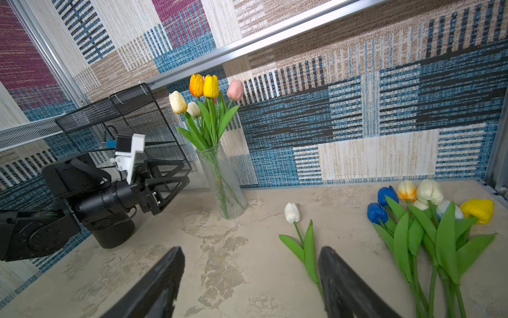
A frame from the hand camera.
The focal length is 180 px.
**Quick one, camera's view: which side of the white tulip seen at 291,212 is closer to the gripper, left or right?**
Left.

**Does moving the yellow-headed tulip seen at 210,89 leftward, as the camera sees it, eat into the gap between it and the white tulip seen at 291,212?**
No.

